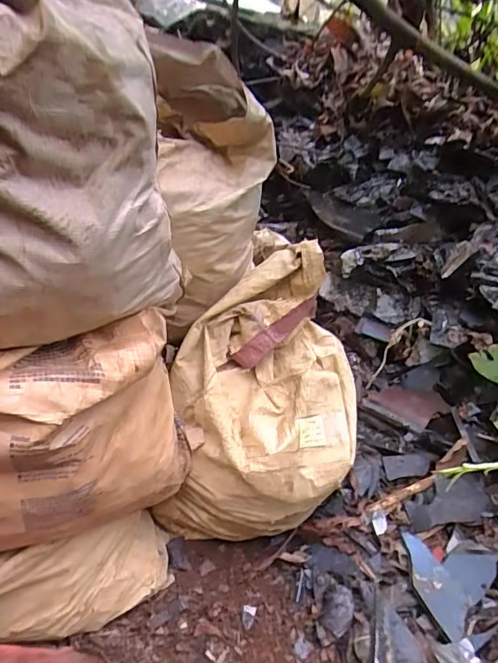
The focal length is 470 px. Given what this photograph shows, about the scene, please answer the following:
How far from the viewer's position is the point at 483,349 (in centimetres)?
84.6

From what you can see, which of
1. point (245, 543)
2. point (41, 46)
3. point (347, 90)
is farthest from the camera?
point (347, 90)

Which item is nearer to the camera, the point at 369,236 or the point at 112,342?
the point at 112,342

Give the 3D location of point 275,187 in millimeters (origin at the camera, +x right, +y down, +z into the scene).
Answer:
(81, -440, 1453)

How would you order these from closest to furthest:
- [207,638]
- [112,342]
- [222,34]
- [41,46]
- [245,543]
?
[41,46]
[112,342]
[207,638]
[245,543]
[222,34]

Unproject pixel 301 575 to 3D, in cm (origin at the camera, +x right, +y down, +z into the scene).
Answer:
(8.5, 39.5, 76.8)

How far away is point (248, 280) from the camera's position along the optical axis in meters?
0.745

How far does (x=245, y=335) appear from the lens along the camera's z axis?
740 mm

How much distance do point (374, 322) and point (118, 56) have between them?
0.734 meters

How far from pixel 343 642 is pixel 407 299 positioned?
2.054 ft

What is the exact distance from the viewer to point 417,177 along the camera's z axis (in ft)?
3.291

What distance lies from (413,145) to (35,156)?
2.924 feet

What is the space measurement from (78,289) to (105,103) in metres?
0.165

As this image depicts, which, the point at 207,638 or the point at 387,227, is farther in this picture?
the point at 387,227

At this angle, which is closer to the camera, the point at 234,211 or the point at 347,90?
the point at 234,211

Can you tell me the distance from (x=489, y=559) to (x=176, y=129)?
2.812ft

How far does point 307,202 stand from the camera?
1.216 metres

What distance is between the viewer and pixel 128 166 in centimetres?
45.2

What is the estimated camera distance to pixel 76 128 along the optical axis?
391 millimetres

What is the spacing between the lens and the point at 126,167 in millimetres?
450

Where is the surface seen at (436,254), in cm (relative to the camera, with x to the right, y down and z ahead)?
(37.1, -15.2, 94.0)

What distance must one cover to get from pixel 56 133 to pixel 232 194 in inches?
13.35

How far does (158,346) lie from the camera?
555mm
